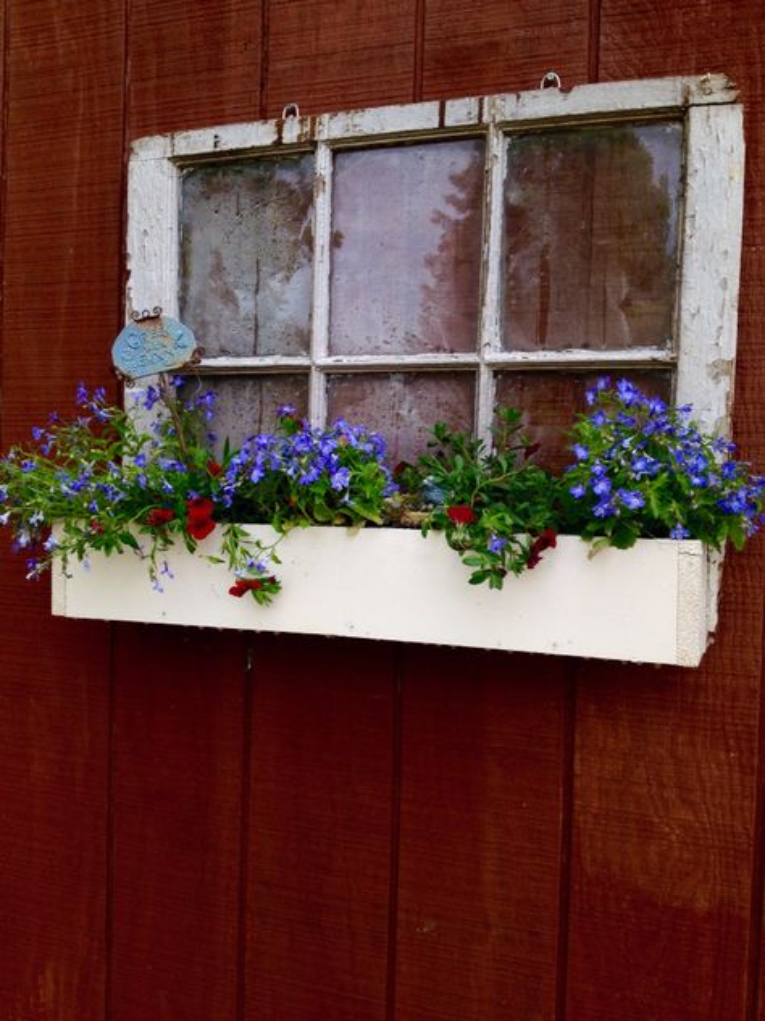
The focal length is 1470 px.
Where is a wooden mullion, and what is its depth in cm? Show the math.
Pixel: (489, 281)
Opposite edges: (486, 440), (496, 130)
Size in the image = sqrt((496 - 486)^2 + (440 - 130)^2) = 310 px
True size: about 40.7 cm
Depth = focal length * true size / size in the image = 1470 * 40.7 / 310 = 193.0 cm
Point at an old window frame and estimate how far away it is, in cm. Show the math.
Pixel: (496, 123)
Opposite edges: (128, 210), (738, 235)
Size in the image = sqrt((738 - 128)^2 + (235 - 210)^2) = 611 px
True size: about 78.5 cm
Depth = focal length * true size / size in the image = 1470 * 78.5 / 611 = 188.9 cm
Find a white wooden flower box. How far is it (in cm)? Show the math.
Pixel: (422, 593)
Opposite edges: (54, 584), (707, 603)
Size in the image = sqrt((707 - 54)^2 + (603 - 584)^2) = 653 px
True size: about 80.9 cm
Depth = focal length * true size / size in the image = 1470 * 80.9 / 653 = 182.1 cm
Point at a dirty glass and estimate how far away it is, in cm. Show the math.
Pixel: (591, 238)
Opposite edges: (568, 346), (615, 125)
Size in the image = sqrt((615 - 568)^2 + (346 - 125)^2) = 226 px
True size: about 29.3 cm
Depth = focal length * true size / size in the image = 1470 * 29.3 / 226 = 190.6 cm
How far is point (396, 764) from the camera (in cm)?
202.4
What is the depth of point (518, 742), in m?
1.965
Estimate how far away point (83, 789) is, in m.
2.216
